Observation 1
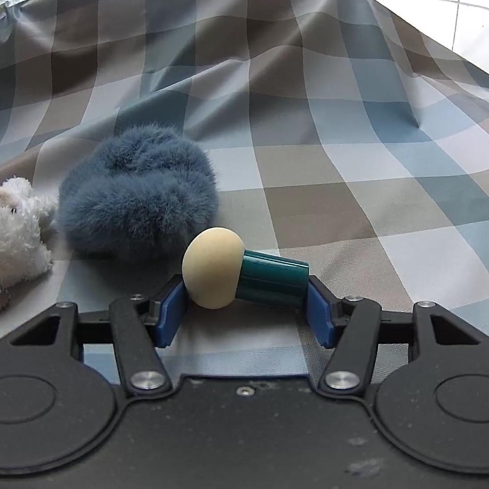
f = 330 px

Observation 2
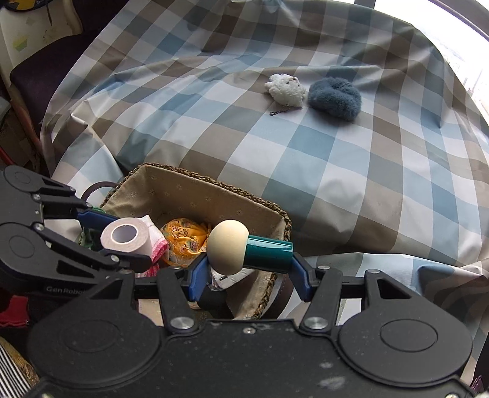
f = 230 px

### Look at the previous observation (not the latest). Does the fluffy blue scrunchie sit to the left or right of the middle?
left

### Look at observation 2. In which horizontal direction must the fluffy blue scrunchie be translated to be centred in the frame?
left

